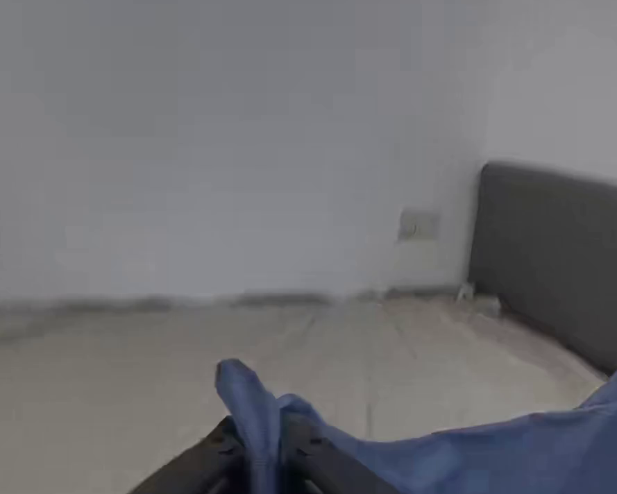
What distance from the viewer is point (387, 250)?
1432 mm

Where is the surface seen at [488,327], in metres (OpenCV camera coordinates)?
(0.605, 0.266, 1.227)

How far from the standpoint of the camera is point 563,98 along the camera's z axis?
125.4 centimetres

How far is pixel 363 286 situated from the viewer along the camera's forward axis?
1444 mm

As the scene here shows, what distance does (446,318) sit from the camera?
1312mm

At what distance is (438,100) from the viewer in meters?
1.336

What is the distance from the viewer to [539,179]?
1134mm

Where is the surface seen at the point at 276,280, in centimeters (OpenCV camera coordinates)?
(-10.9, 11.6, 134.7)

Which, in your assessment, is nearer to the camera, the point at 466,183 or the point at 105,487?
the point at 105,487

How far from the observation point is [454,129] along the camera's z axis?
1384 mm

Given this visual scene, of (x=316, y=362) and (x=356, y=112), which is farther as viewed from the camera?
(x=356, y=112)

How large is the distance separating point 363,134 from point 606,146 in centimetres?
97.0

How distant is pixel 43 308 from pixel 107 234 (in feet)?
1.222

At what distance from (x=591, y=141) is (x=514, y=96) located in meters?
0.359

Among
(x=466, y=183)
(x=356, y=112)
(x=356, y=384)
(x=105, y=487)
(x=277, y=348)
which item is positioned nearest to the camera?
(x=105, y=487)

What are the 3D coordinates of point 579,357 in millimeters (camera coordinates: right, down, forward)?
(808, 319, 969)

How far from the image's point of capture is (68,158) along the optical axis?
1.056m

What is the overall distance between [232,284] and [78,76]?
33.47 inches

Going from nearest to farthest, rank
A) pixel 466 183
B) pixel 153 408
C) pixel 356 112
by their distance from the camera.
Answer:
1. pixel 153 408
2. pixel 356 112
3. pixel 466 183

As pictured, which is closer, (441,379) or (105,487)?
(105,487)

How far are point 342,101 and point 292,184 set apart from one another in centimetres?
32.3

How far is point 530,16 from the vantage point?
4.210ft

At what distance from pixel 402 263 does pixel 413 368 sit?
20.80 inches
